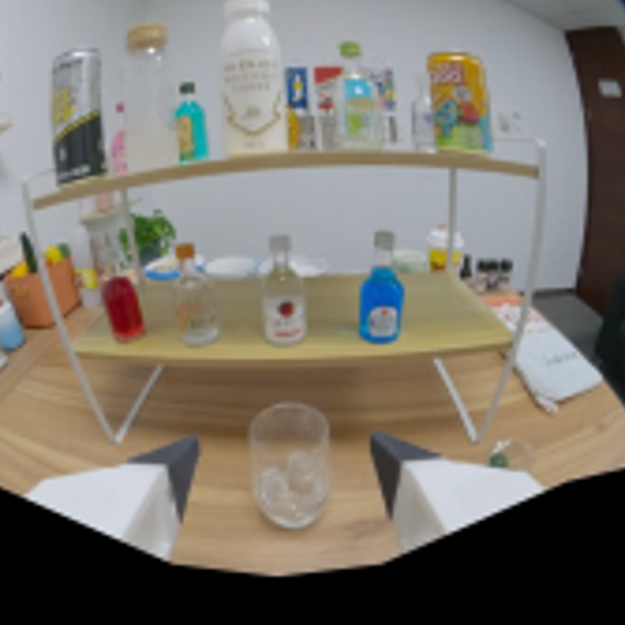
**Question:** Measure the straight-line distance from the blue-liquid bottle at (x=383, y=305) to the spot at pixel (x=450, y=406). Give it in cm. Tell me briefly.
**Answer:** Around 24.8 centimeters, point to point.

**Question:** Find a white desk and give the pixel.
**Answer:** This photo doesn't show any white desk.

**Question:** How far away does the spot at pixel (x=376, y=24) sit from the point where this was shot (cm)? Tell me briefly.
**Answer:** About 143.8 centimeters from the camera.

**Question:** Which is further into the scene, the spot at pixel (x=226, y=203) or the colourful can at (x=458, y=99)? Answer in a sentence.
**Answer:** The spot at pixel (x=226, y=203) is further.

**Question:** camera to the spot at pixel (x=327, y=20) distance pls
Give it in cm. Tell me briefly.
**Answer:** About 142.9 centimeters from the camera.

